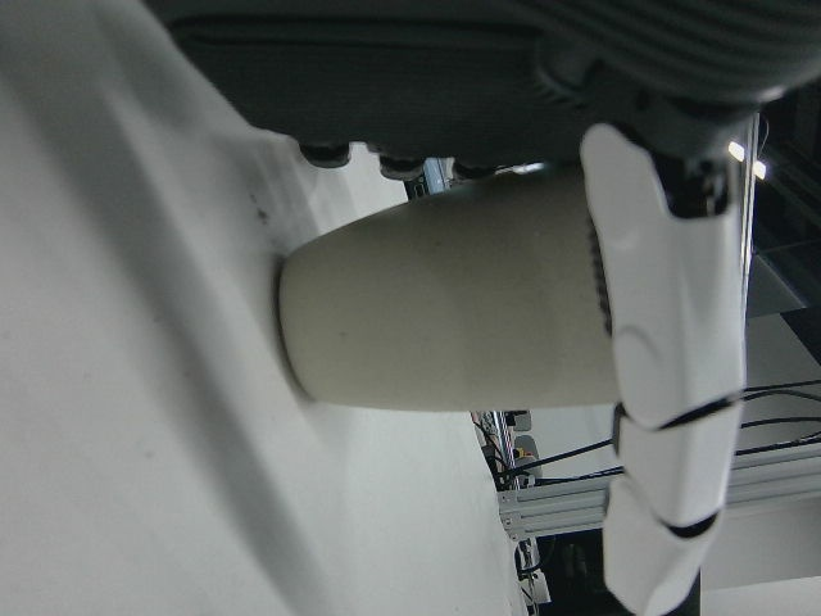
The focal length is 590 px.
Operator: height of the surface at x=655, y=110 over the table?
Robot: 91 mm
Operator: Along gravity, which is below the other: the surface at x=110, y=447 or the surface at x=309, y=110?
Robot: the surface at x=110, y=447
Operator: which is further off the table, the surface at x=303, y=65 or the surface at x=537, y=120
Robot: the surface at x=537, y=120
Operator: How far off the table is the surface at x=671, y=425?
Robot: 90 mm
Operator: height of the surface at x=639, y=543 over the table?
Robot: 84 mm
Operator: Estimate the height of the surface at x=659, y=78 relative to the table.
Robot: 90 mm
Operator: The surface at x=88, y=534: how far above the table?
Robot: 0 mm
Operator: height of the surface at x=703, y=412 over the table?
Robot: 94 mm
